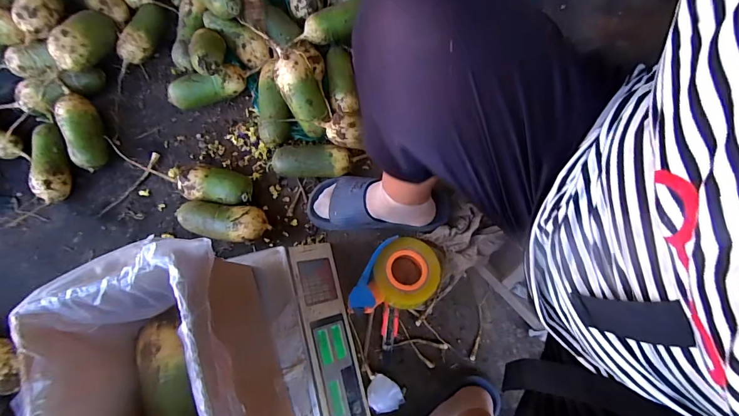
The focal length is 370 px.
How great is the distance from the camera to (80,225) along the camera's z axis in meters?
0.71

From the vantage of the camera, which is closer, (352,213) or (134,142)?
(352,213)

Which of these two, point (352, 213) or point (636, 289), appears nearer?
point (636, 289)

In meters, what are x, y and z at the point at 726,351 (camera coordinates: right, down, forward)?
(0.180, 0.073, 0.185)

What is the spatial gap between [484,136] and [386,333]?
441mm

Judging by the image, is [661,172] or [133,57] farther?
[133,57]

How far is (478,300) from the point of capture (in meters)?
0.69

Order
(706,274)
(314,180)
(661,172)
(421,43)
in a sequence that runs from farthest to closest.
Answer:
(314,180) > (421,43) > (661,172) > (706,274)

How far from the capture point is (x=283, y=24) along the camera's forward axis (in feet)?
2.52

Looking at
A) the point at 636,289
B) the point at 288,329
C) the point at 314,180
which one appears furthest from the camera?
the point at 314,180

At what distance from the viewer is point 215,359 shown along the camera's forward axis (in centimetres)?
34.3

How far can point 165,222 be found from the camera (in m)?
0.72

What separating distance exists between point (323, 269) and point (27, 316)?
1.343ft

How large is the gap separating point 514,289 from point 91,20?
3.134 feet

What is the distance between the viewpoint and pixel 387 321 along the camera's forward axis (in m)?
0.68

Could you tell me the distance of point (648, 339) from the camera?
0.844 feet

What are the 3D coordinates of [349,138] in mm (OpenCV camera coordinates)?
(-38, -131, 688)

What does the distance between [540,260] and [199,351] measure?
13.21 inches

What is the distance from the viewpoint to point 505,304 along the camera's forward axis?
2.316 feet

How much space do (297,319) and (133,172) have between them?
0.47 metres

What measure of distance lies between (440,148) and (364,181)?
330mm

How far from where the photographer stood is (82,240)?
708mm

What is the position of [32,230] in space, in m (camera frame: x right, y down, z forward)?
(-0.643, 0.042, 0.699)
